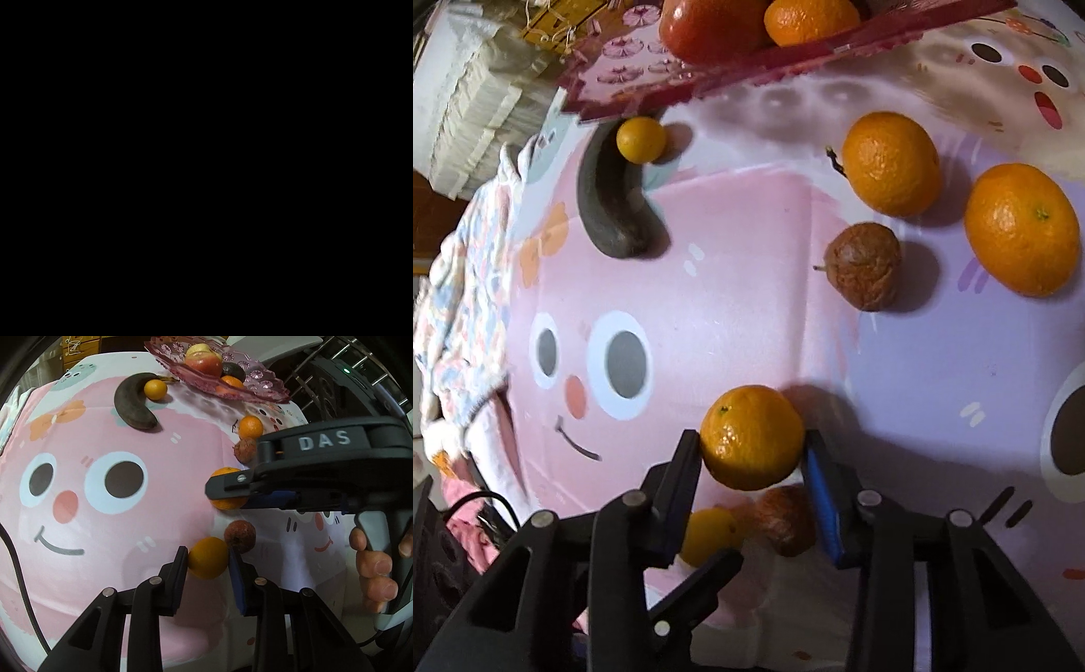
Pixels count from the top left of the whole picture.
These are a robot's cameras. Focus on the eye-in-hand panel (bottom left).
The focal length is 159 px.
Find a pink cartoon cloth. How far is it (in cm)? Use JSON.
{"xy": [108, 517], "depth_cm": 12.7}
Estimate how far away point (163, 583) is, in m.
0.078
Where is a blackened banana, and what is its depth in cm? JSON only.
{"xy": [134, 405], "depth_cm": 14.0}
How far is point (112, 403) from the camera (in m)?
0.154
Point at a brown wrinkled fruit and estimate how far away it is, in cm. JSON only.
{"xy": [240, 536], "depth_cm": 14.2}
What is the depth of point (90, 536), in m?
0.116
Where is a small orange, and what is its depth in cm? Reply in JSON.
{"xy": [208, 558], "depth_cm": 11.6}
